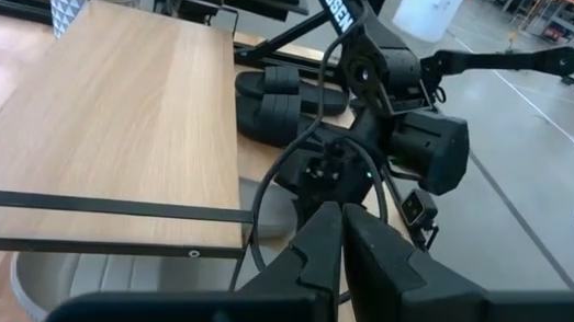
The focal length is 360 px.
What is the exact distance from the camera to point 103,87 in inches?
12.45

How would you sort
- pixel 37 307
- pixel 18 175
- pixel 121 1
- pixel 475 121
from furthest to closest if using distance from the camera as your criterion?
pixel 475 121 → pixel 121 1 → pixel 37 307 → pixel 18 175

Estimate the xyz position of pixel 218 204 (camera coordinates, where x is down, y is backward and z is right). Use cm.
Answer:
(3.2, -26.6, -4.9)

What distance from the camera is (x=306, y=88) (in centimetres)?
58.5

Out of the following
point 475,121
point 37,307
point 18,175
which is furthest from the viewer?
point 475,121

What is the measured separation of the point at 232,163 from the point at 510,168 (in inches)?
98.07

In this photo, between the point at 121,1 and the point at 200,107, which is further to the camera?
the point at 121,1

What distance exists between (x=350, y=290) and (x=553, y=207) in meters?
2.611

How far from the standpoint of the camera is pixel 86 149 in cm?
26.6

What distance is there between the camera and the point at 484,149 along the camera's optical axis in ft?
7.644

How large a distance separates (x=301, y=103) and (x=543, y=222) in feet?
6.887

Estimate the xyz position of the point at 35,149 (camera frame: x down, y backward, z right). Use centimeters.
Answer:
(-0.8, -25.5, -17.3)

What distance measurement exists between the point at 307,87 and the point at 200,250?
15.82 inches

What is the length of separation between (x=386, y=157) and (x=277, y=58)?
426 mm

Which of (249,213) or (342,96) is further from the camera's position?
(342,96)

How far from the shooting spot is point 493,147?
2.384 m

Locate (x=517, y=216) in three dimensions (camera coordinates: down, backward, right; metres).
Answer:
(0.326, -1.997, 1.355)

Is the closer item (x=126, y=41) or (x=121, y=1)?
(x=126, y=41)

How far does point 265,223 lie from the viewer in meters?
0.409

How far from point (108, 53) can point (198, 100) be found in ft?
0.328

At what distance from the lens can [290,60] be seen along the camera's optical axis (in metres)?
0.702

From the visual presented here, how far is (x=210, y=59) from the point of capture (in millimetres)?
390

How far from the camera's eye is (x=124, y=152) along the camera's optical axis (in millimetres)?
273
